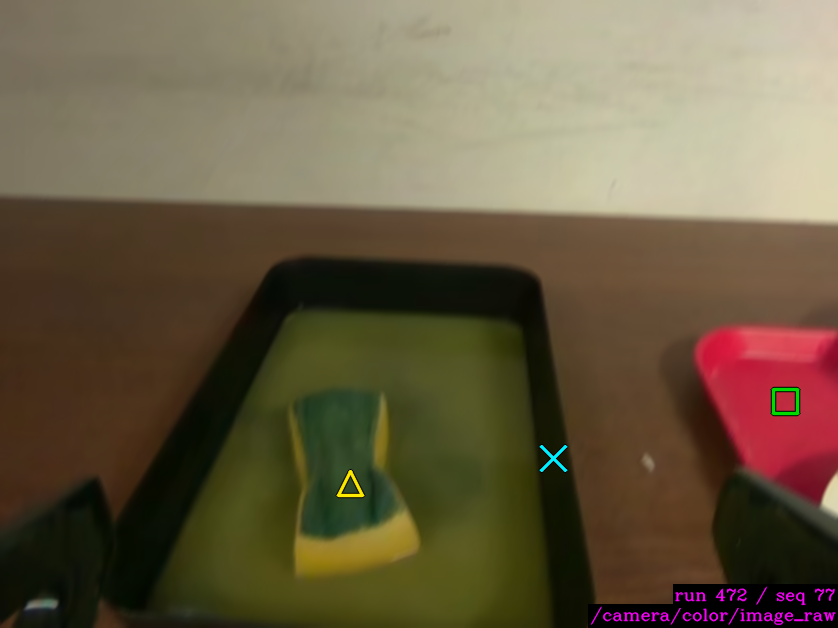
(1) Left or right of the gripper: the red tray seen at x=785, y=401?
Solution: right
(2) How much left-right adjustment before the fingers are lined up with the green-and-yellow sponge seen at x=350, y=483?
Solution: left: 30 millimetres
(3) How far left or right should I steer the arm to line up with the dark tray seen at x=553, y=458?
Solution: right: 68 millimetres
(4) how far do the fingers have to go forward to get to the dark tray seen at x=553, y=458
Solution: 165 millimetres
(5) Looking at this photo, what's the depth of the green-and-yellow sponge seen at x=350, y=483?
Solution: 283 millimetres
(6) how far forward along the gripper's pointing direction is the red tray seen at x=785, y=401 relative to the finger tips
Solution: 235 millimetres
